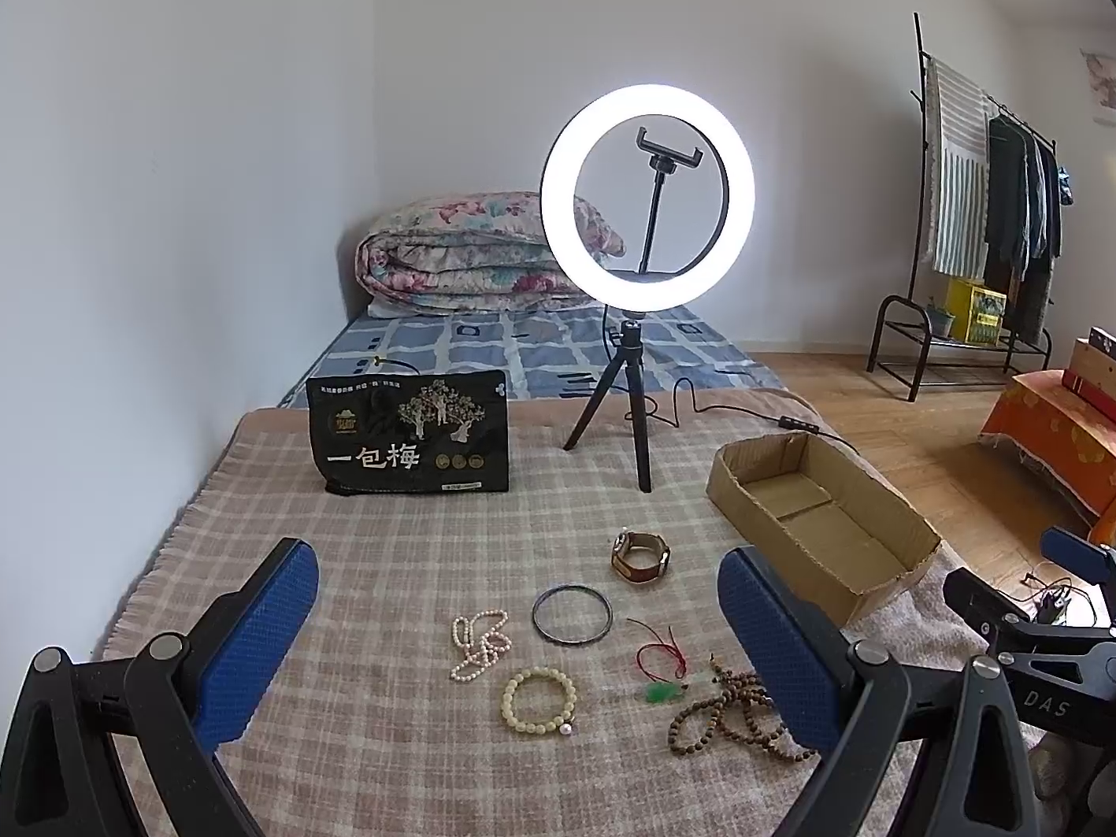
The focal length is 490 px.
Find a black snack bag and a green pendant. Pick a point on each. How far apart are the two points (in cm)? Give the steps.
Black snack bag: pixel (410, 436), depth ≈ 55.8 cm
Green pendant: pixel (662, 662), depth ≈ 35.1 cm
Offset across the image ≈ 30.2 cm
Depth offset = 55.8 - 35.1 = 20.7 cm
Straight-line distance = sqrt(offset across the image^2 + depth offset^2) = sqrt(30.2^2 + 20.7^2) = 36.6 cm
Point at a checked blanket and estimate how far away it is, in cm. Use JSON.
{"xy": [385, 761], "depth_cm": 27.6}
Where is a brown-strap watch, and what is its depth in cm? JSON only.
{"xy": [641, 556], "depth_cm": 47.0}
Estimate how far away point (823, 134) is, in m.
1.530
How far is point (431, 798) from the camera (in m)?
0.250
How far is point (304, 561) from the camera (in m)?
0.103
